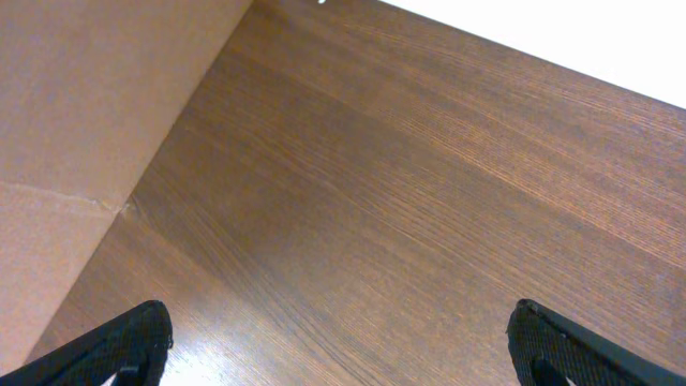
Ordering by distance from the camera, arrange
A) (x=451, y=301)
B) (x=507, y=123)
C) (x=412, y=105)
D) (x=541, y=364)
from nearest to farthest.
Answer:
(x=541, y=364) < (x=451, y=301) < (x=507, y=123) < (x=412, y=105)

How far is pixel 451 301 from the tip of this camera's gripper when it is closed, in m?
0.31

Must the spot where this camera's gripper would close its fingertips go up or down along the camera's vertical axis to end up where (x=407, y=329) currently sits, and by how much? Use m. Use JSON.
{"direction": "down", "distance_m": 0.112}

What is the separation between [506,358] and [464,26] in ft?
1.25

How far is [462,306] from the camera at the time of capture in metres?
0.37

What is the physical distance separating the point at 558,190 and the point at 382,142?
0.656 ft

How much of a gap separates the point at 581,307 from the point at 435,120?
0.25 meters

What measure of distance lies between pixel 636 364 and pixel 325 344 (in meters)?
0.37

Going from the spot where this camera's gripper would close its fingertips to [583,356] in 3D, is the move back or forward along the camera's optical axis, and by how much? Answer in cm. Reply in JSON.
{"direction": "back", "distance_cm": 2.8}

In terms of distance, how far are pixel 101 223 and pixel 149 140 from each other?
138 millimetres

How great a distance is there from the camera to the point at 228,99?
0.50 meters

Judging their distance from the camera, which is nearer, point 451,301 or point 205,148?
point 451,301

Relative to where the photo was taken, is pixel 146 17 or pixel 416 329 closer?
pixel 416 329

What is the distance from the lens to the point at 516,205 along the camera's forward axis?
0.37m

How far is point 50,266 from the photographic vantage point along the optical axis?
466 millimetres

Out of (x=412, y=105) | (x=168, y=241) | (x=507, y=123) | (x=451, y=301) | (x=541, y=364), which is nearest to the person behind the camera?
(x=541, y=364)

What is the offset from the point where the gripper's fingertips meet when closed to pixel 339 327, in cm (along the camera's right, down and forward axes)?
(-0.4, 11.7, 29.9)

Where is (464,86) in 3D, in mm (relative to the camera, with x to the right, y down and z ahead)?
(144, -129, 415)

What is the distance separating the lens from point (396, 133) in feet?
1.40

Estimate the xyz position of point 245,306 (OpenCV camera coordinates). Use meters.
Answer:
(-0.121, 0.138, 0.429)

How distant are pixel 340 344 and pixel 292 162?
9.00 inches

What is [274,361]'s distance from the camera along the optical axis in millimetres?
405

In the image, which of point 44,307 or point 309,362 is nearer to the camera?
point 309,362

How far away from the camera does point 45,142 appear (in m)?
0.39

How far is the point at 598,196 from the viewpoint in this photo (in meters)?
0.35

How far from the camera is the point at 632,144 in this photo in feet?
1.17

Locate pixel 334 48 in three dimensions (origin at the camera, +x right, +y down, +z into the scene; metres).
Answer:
(-0.012, -0.198, 0.474)
